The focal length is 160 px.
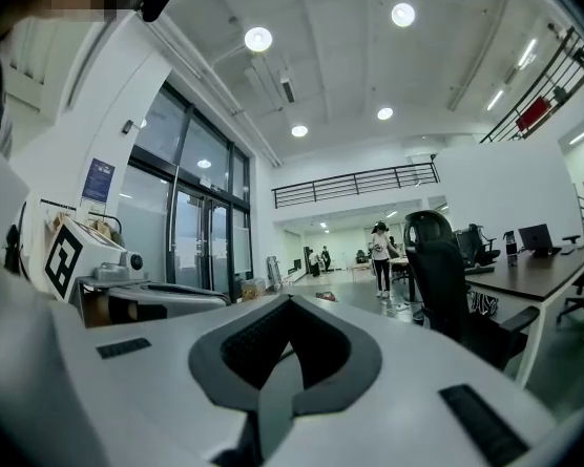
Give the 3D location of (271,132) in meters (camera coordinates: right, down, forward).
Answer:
(-0.806, -3.967, 5.546)

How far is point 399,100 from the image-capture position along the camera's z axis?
387.0cm

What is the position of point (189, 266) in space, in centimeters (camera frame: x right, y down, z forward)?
(-189.0, 63.1, 264.8)

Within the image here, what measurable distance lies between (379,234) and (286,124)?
16.691 ft

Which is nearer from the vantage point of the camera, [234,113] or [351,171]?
[234,113]

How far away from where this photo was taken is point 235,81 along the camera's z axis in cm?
323.8

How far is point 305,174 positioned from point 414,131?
478.1cm

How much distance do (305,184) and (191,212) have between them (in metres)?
4.15

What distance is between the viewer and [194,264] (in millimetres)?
2762

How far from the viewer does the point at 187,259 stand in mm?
2609

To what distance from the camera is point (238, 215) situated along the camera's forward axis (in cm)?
444.6

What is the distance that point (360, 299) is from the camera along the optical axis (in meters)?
3.12

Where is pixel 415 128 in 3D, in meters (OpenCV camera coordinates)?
(4.921, -4.037, 4.583)

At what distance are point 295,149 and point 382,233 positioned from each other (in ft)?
15.45

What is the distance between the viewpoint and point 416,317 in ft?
5.53

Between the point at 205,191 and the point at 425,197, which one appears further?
the point at 425,197

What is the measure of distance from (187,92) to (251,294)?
193.06 inches

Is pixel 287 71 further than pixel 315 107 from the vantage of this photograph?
No

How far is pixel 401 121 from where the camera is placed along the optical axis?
470.3 centimetres

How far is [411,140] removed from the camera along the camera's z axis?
512.9 centimetres

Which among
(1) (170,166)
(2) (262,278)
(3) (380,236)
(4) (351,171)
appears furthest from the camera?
(4) (351,171)

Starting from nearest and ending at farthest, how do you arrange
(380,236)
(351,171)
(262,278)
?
(380,236), (262,278), (351,171)

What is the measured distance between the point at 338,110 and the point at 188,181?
5.60m
